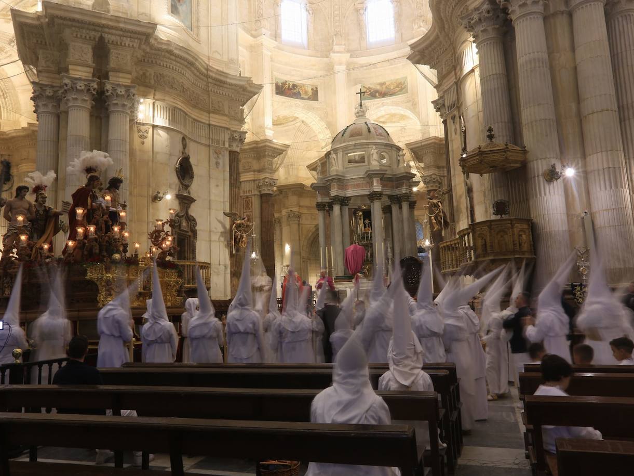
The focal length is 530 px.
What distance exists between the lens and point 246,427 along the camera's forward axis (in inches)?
112

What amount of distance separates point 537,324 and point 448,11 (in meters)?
13.0

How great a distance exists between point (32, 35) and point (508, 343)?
16921 millimetres

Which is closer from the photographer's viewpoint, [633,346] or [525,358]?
[633,346]

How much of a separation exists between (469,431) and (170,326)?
5151 mm

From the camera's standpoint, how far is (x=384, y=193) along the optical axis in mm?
26087

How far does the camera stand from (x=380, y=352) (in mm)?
7355

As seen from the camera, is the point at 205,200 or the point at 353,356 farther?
the point at 205,200

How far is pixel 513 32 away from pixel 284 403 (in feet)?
41.9

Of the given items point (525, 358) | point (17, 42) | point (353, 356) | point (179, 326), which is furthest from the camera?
point (17, 42)

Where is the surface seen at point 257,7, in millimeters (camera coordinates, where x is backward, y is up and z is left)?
(-30056, 13217, 3392)

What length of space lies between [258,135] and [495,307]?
71.5 feet

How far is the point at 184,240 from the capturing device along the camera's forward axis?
19273mm

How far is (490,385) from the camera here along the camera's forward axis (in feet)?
27.8

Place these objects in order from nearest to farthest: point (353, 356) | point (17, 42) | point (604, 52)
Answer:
point (353, 356) < point (604, 52) < point (17, 42)

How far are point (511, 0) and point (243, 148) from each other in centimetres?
1820

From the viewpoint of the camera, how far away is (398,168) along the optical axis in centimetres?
2666

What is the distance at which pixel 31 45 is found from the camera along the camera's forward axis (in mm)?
16942

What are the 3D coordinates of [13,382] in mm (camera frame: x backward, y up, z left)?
(-5778, -1594, 3362)

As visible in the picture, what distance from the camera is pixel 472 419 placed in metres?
6.20

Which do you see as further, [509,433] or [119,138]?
[119,138]

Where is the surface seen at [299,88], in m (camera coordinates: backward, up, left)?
(-32.27, 9.17, 1.06)

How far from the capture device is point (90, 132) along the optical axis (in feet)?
55.0
